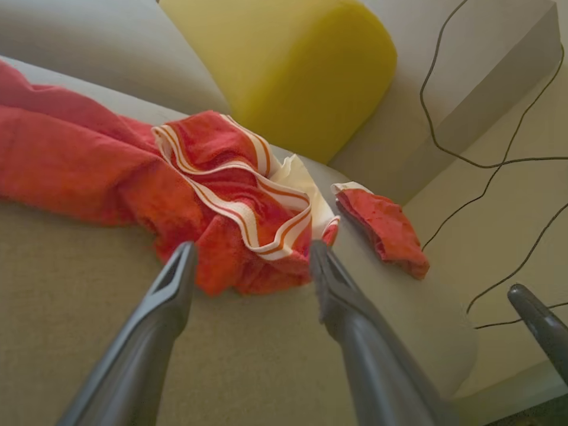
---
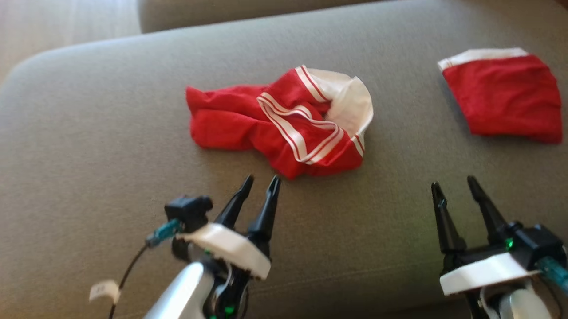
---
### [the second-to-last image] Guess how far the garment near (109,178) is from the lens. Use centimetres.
16.8 cm

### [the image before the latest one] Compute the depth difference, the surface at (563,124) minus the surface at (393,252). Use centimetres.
38.6 cm

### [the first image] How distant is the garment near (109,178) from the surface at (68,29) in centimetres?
48.0 cm

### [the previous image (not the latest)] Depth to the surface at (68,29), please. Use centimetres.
45.0 cm

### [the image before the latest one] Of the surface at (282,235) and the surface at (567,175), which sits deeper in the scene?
The surface at (567,175)

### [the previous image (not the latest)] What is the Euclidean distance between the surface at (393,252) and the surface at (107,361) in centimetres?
40.7 cm

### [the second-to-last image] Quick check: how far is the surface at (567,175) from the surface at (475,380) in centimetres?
61.2 cm

